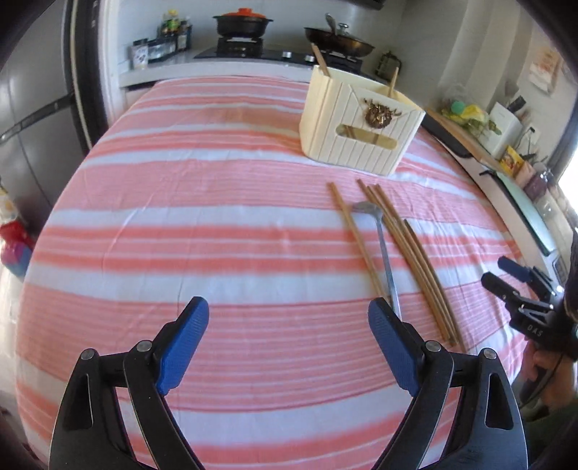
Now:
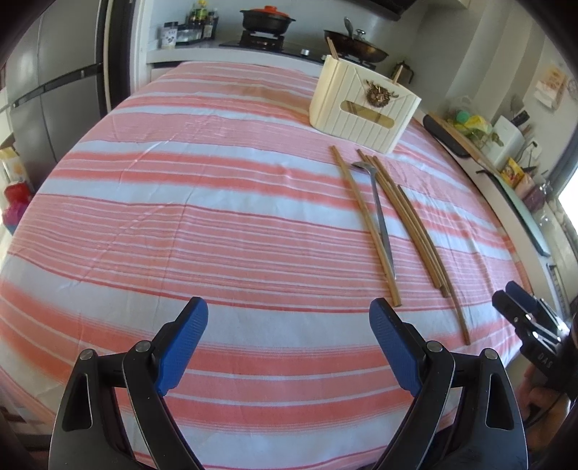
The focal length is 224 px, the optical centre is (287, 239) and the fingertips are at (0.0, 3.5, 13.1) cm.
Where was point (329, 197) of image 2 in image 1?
[332, 261]
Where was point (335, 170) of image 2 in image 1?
[336, 218]
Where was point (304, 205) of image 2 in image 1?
[306, 280]
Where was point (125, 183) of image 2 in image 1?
[108, 275]
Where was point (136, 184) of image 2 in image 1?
[121, 276]
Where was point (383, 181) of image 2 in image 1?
[389, 221]
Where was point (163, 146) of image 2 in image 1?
[141, 215]
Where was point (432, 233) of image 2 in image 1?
[442, 272]
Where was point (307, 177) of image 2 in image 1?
[307, 236]
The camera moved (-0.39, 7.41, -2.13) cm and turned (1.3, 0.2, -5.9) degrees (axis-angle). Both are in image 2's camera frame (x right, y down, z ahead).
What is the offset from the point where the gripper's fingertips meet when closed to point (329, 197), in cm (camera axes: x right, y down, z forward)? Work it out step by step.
Match in image 1: (332, 261)
Lens distortion: small
Without the rotation = (332, 261) rotated by (-1.3, -0.2, 5.9) degrees = (329, 271)
Parallax in y = 271 − 197 = 74 px
Pixels from centre = 271 − 239 = 32 px
Depth = (focal length × move down − pixels from centre × move ahead) / parallax = (224 × 7.41 − 32 × (-2.13)) / 74 = (1659.84 − (-68.16)) / 74 = 1728 / 74 = 23.4 cm
Right of the camera ≈ 4.5 cm
Down from the camera ≈ -4.5 cm
Offset = (right, down, depth) − fingertips = (4.5, -4.5, 23.4) − (0.0, 3.5, 13.1) = (4.5, -8.0, 10.3) cm
Is that point where the fingertips would close? no
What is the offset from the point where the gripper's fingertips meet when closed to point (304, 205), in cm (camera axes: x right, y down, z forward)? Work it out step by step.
Match in image 1: (306, 280)
Lens distortion: small
Without the rotation = (306, 280) rotated by (-1.3, -0.2, 5.9) degrees = (301, 287)
Parallax in y = 287 − 205 = 82 px
Pixels from centre = 287 − 239 = 48 px
Depth = (focal length × move down − pixels from centre × move ahead) / parallax = (224 × 7.41 − 48 × (-2.13)) / 82 = (1659.84 − (-102.24)) / 82 = 1762.08 / 82 = 21.5 cm
Right of the camera = (x − centre x) × depth / focal length = (304 − 287) × 21.5 / 224 = 1.6 cm
Down from the camera = (y − centre y) × depth / focal length = (205 − 239) × 21.5 / 224 = -3.3 cm
Offset = (right, down, depth) − fingertips = (1.6, -3.3, 21.5) − (0.0, 3.5, 13.1) = (1.6, -6.8, 8.4) cm
Is that point where the fingertips would close? no
